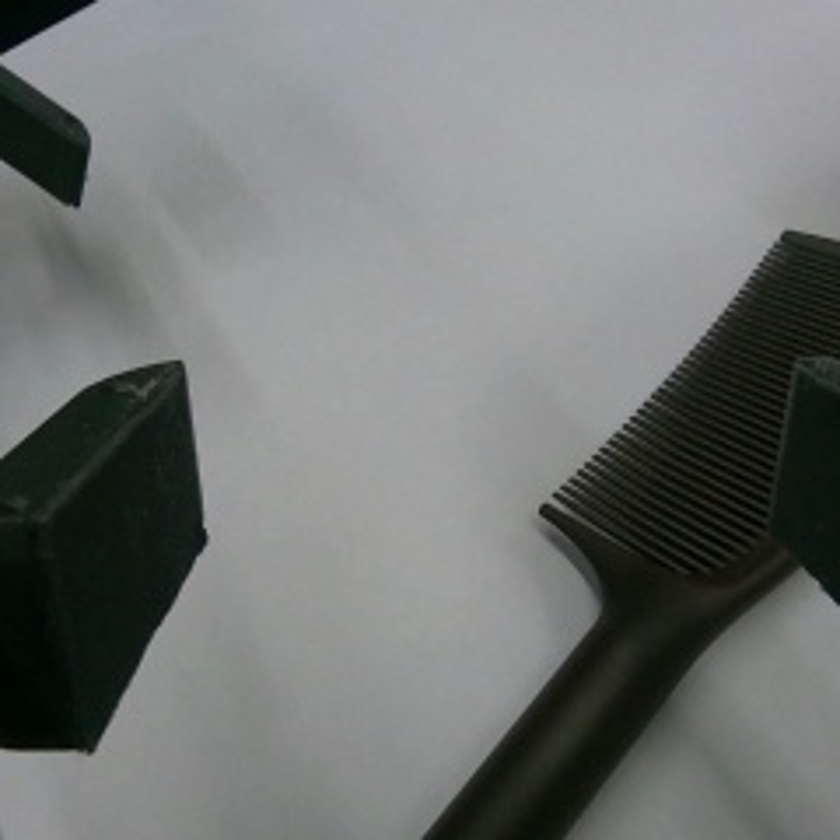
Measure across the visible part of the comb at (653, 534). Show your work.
Actual size ≈ 4.7 cm
Opposite edges: (578, 470), (743, 611)
Size in the image = √((743 - 578)² + (611 - 470)²) = 217 px
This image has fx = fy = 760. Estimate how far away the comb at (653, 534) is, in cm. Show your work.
Depth = focal length × actual size / size in the image = 760 × 4.7 / 217 = 16.5 cm
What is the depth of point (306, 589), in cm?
18.2
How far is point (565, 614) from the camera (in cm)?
16.3
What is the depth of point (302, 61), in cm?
31.3
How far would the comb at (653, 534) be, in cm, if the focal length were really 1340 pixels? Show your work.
Depth = focal length × actual size / size in the image = 1340 × 4.7 / 217 = 29.0 cm
